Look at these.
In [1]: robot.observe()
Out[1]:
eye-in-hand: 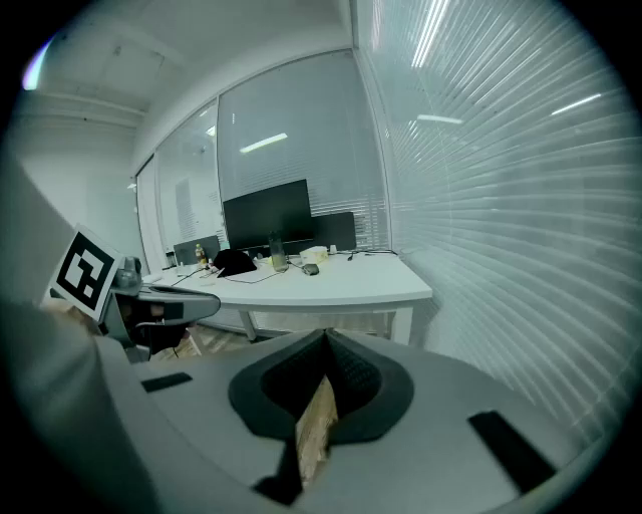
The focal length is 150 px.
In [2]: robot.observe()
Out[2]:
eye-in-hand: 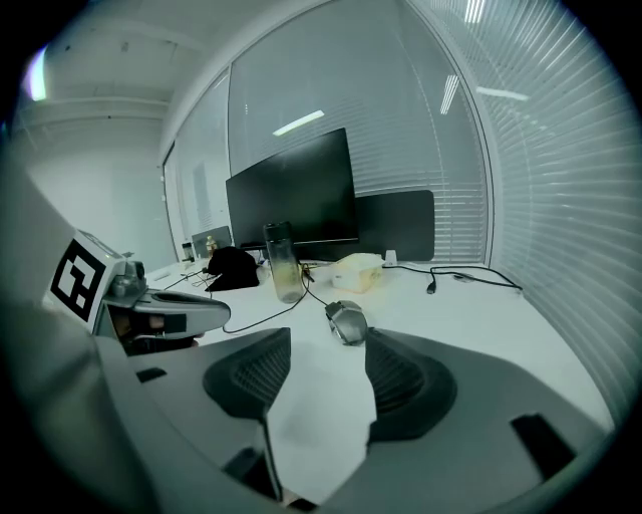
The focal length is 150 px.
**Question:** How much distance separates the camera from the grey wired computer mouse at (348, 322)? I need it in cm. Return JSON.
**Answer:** {"value_cm": 22.8}

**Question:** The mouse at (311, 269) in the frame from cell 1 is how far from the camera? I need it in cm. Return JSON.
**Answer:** {"value_cm": 61.6}

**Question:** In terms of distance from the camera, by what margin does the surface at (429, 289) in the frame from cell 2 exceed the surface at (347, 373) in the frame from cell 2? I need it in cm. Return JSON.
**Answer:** {"value_cm": 14.4}

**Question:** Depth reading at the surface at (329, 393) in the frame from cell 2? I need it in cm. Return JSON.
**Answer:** {"value_cm": 14.7}

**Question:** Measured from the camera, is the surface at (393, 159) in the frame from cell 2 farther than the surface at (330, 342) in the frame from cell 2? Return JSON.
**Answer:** {"value": true}

